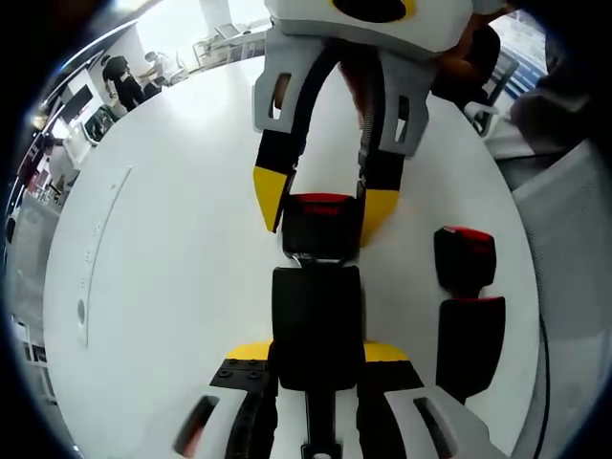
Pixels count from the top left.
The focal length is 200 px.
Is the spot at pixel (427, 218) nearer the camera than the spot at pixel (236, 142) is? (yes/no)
Yes.
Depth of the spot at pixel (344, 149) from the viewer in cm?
The spot at pixel (344, 149) sits about 18.5 centimeters away.
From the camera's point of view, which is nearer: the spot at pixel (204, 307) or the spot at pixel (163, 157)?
The spot at pixel (204, 307) is closer.
